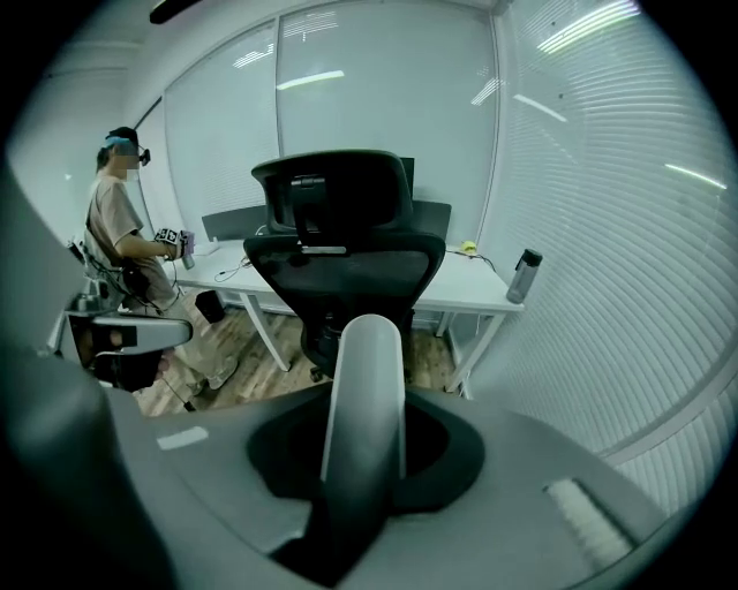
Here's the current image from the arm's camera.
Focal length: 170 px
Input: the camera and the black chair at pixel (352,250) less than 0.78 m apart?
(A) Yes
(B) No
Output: (A) Yes
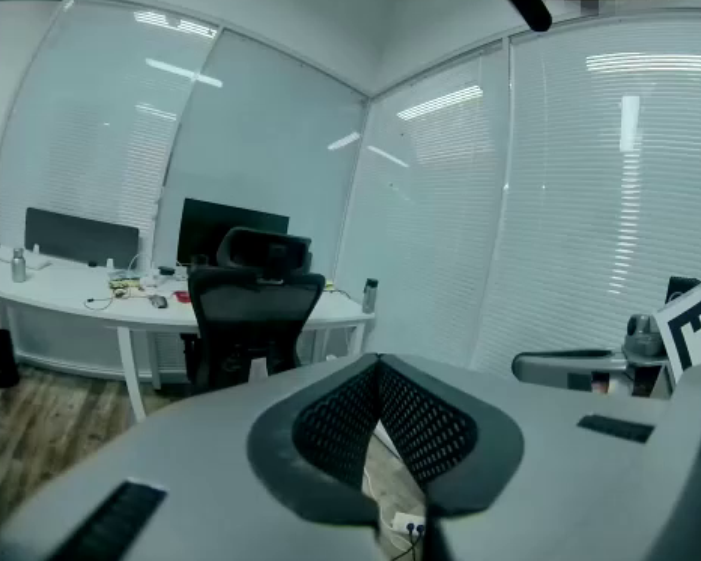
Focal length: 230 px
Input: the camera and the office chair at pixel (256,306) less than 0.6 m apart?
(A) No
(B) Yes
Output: (A) No
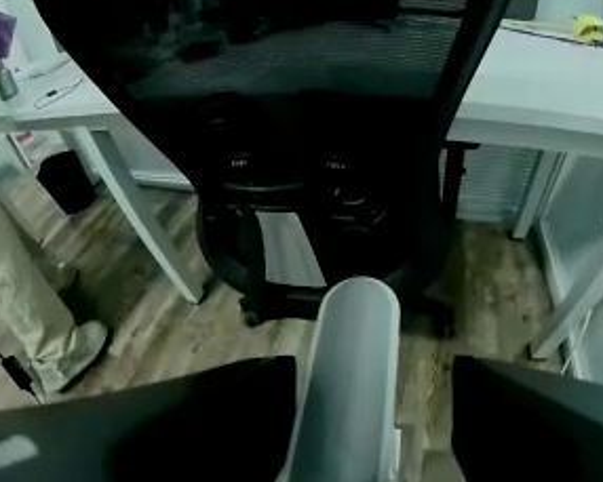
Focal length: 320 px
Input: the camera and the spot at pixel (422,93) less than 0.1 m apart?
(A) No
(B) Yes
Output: (A) No
